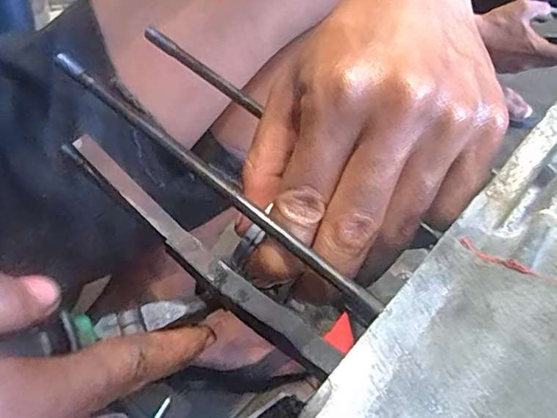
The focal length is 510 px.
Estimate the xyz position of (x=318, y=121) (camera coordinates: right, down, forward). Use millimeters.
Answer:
(14, -30, 178)

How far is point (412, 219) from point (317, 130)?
0.05 metres

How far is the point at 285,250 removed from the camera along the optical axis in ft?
0.61

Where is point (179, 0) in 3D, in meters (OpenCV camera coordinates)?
(-0.068, -0.143, 0.349)

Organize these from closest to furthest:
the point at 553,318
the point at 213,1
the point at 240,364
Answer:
1. the point at 553,318
2. the point at 213,1
3. the point at 240,364

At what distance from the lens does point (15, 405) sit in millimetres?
130

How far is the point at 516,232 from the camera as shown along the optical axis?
17.7 cm

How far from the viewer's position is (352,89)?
0.17 meters

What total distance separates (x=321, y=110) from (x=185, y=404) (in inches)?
17.10

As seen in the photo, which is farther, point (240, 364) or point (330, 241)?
point (240, 364)

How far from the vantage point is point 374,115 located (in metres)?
0.17

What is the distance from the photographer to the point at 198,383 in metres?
0.54

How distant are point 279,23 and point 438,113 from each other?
208mm

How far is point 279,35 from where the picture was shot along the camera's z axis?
0.36m

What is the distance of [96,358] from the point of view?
157mm

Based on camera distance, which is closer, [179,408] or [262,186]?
[262,186]

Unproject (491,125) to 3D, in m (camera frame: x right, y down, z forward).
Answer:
(0.079, -0.031, 0.188)

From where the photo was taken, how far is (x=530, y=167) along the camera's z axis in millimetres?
190

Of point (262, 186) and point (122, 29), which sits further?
point (122, 29)

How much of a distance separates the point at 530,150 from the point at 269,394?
415 millimetres

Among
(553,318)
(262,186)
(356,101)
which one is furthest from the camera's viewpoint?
(262,186)

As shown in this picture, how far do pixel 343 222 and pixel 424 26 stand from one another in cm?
7.9

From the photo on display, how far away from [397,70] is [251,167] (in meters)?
0.07
